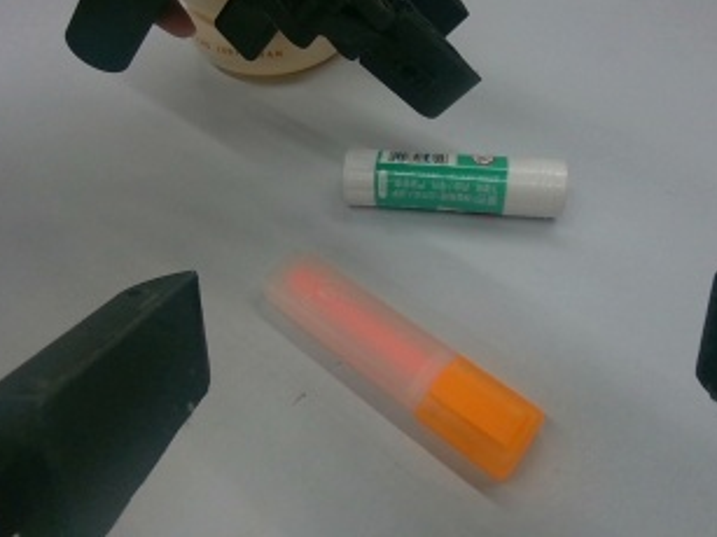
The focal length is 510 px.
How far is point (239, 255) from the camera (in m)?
0.222
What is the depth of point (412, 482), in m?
0.166
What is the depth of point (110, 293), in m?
0.212
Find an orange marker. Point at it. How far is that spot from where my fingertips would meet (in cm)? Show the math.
Where the fingertips would meet: pixel (443, 285), depth ≈ 11.2 cm
Orange marker: pixel (407, 365), depth ≈ 17.2 cm
Forward = object depth − fingertip depth = 17.2 − 11.2 = 6.0 cm
Right of the fingertips ≈ -0.7 cm
Down from the fingertips ≈ 3.1 cm
Straight-line distance = √(forward² + right² + down²) = √(6.0² + (-0.7)² + 3.1²) = 6.8 cm
